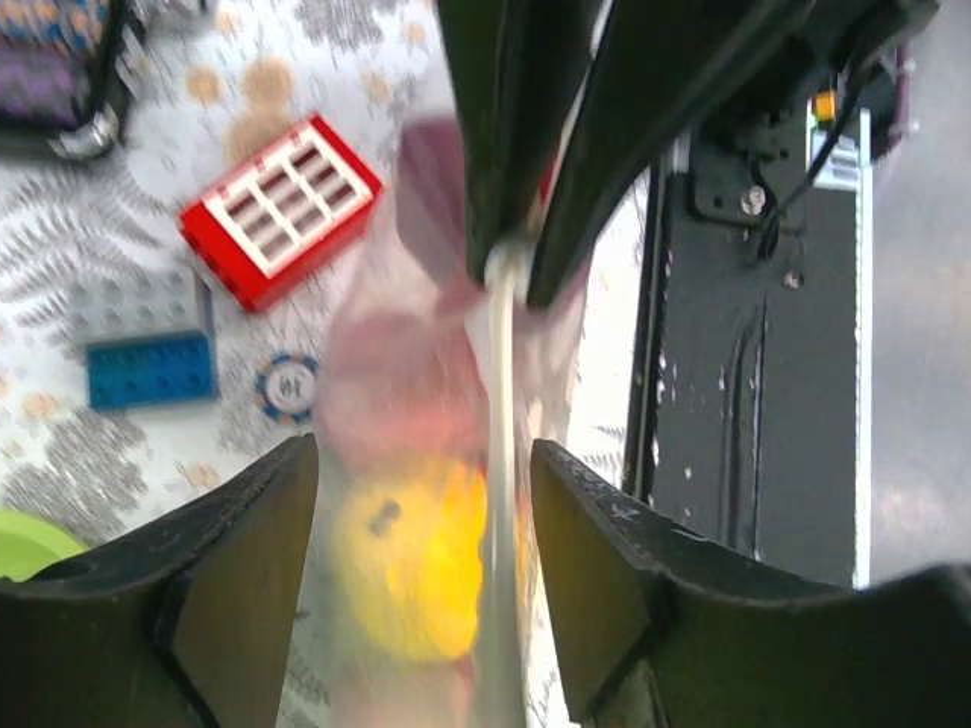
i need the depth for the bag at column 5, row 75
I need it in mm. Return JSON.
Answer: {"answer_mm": 338}
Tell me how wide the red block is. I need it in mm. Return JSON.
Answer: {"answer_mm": 67}
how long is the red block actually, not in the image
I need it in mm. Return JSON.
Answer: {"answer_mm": 99}
